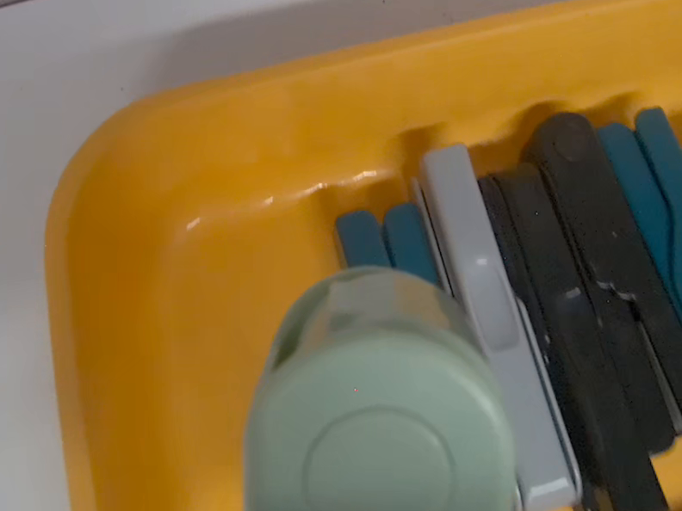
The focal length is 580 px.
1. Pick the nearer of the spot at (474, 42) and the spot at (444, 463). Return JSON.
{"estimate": "spot at (444, 463)"}
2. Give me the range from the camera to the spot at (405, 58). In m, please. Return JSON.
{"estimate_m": 0.215}
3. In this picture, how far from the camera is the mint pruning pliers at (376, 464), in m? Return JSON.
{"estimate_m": 0.069}
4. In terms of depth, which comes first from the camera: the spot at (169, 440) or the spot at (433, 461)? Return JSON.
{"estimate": "spot at (433, 461)"}
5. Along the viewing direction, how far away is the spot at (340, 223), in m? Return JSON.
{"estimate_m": 0.242}
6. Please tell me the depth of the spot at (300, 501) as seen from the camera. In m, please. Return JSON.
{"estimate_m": 0.070}
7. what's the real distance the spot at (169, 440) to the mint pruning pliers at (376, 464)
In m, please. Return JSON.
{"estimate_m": 0.194}
